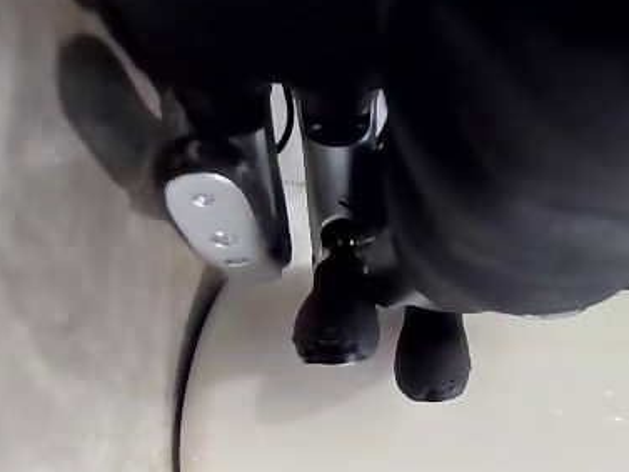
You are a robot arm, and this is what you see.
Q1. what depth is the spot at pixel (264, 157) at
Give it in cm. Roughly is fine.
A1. Roughly 10 cm

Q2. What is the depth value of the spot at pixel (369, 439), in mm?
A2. Roughly 123 mm

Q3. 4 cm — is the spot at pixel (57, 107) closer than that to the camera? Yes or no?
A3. No

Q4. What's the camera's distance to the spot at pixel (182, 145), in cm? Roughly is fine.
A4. Roughly 10 cm

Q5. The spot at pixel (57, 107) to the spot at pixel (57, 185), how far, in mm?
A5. Roughly 11 mm

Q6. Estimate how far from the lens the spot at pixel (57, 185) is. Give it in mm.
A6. Roughly 88 mm

